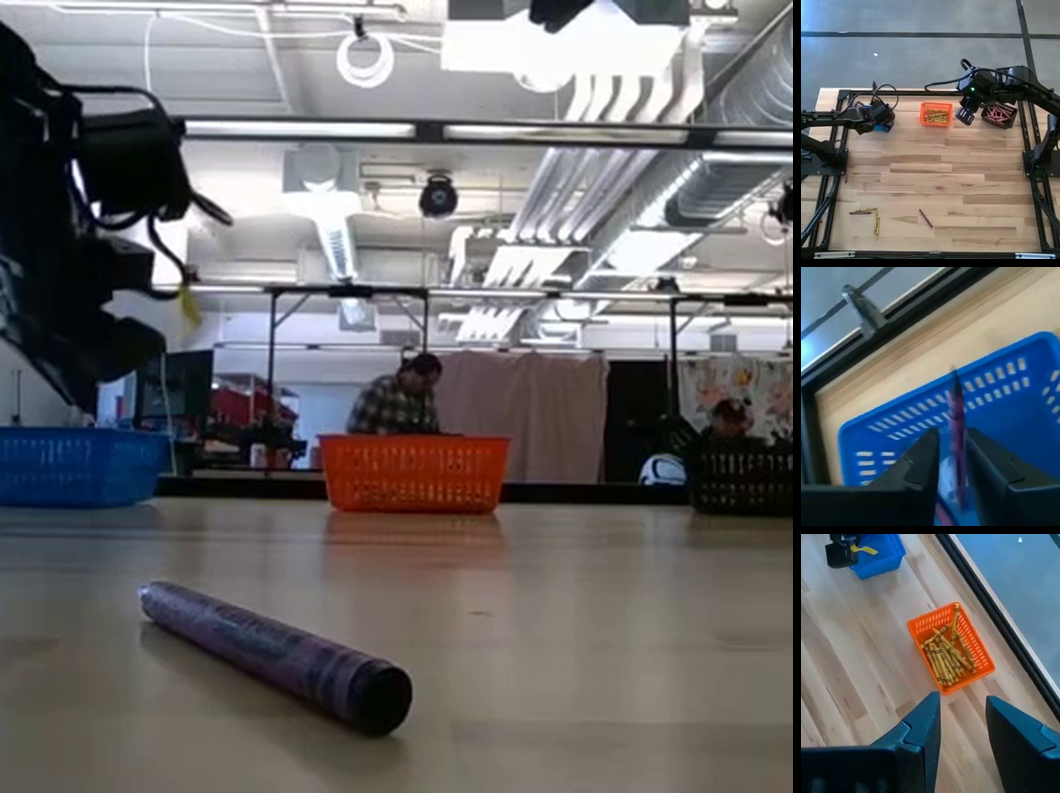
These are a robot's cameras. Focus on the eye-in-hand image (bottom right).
fingers to the orange basket at (x=982, y=652) forward along the gripper's pointing direction:
33.0 cm
required lateral move for the orange basket at (x=982, y=652):
right
